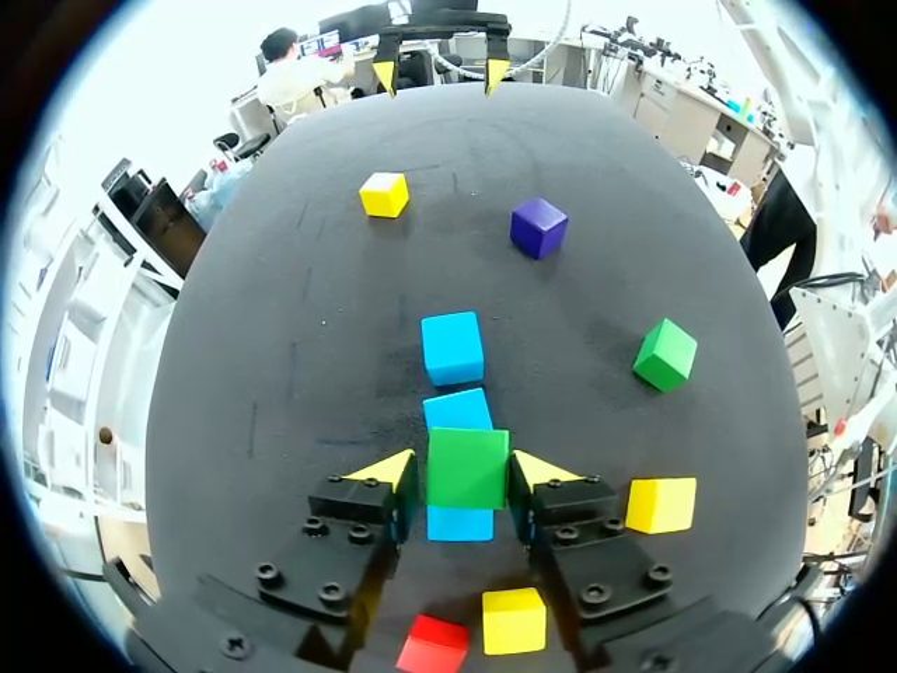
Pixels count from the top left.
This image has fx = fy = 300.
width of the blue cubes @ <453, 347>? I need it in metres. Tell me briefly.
The real-world width of the blue cubes @ <453, 347> is close to 0.03 metres.
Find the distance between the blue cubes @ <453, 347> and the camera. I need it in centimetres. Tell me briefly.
From where the picture was taken, the blue cubes @ <453, 347> is about 15 centimetres away.
